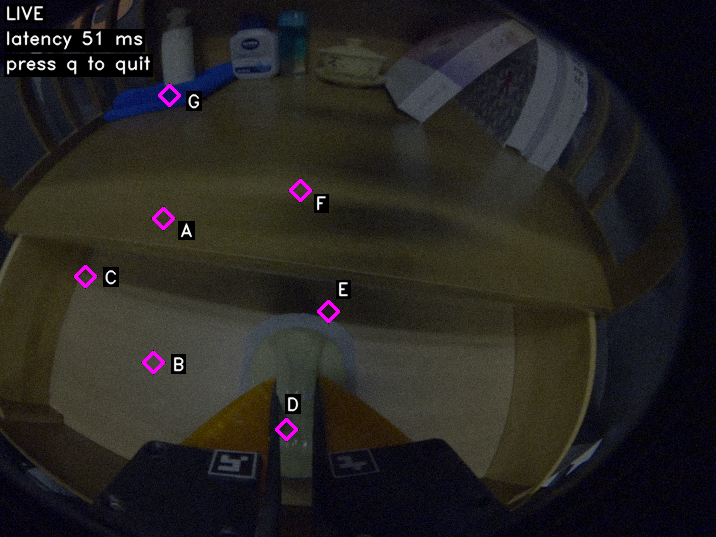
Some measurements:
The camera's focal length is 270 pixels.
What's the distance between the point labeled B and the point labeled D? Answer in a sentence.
distance from the point labeled B to the point labeled D is roughly 14.9 cm

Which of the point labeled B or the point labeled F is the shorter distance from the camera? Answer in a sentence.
Depth-wise, of the point labeled B and the point labeled F, the nearer is the point labeled F.

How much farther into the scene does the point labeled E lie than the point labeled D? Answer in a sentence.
The point labeled E is more remote from the camera than the point labeled D by 11.2 cm.

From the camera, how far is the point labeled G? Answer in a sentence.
The photo places the point labeled G at a depth of 16.4 cm.

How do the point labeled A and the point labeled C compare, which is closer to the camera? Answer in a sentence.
The nearer to the camera, of the point labeled A and the point labeled C, is the point labeled A.

